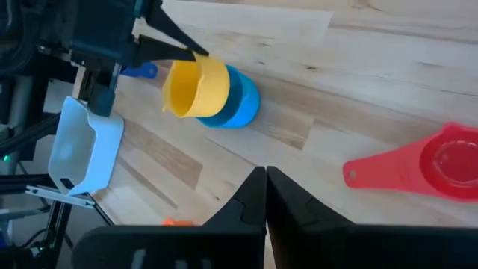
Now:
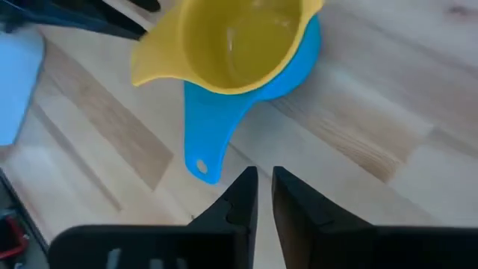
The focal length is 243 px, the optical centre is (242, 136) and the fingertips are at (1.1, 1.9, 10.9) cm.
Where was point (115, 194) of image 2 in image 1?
[173, 199]
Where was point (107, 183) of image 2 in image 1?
[168, 194]
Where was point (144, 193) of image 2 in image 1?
[189, 193]
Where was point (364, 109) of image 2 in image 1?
[285, 117]
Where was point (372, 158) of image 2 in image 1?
[293, 139]
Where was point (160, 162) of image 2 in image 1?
[196, 171]
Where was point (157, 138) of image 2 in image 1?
[193, 158]
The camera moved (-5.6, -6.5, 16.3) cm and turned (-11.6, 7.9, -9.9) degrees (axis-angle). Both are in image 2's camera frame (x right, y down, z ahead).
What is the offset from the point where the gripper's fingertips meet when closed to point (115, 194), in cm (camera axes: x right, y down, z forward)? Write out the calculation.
Match in image 1: (173, 199)
Lens distortion: small
Corrected for the turn = (173, 199) rotated by (11.6, -7.9, 9.9) degrees = (132, 135)
Parallax in y = 135 - 194 = -59 px
Pixels from centre = 135 - 136 = -1 px
Depth = (focal length * move down - pixels from centre * move ahead) / parallax = (243 * (-6.5) - (-1) * 16.3) / (-59) = (-1579.5 - (-16.3)) / (-59) = -1563.2 / (-59) = 26.5 cm
Right of the camera = (x - centre x) * depth / focal length = (115 - 242) * 26.5 / 243 = -13.8 cm
Down from the camera = (y - centre y) * depth / focal length = (194 - 136) * 26.5 / 243 = 6.3 cm
From the fingertips = (right, down, depth) - fingertips = (-13.8, 6.3, 26.5) - (1.1, 1.9, 10.9) = (-14.9, 4.4, 15.6) cm
Between the fingers? no
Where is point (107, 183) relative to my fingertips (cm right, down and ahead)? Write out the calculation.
Match in image 1: (168, 194)
Lens distortion: small
Corrected for the turn = (168, 194) rotated by (11.6, -7.9, 9.9) degrees = (127, 129)
Parallax in y = 129 - 183 = -54 px
Pixels from centre = 129 - 136 = -7 px
Depth = (focal length * move down - pixels from centre * move ahead) / parallax = (243 * (-6.5) - (-7) * 16.3) / (-54) = (-1579.5 - (-114.1)) / (-54) = -1465.4 / (-54) = 27.1 cm
Right of the camera = (x - centre x) * depth / focal length = (107 - 242) * 27.1 / 243 = -15.1 cm
Down from the camera = (y - centre y) * depth / focal length = (183 - 136) * 27.1 / 243 = 5.2 cm
From the fingertips = (right, down, depth) - fingertips = (-15.1, 5.2, 27.1) - (1.1, 1.9, 10.9) = (-16.2, 3.3, 16.2) cm
Between the fingers? no
